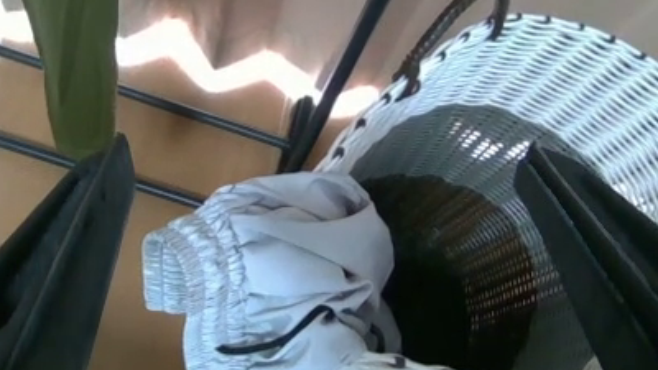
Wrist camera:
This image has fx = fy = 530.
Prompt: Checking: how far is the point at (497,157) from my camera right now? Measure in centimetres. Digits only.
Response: 76.2

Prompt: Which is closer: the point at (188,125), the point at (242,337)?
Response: point at (242,337)

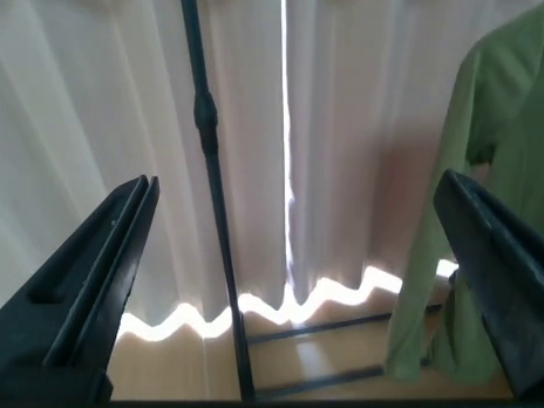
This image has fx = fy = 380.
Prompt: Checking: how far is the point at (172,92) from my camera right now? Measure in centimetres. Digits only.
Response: 68.7

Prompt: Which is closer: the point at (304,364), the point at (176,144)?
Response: point at (176,144)

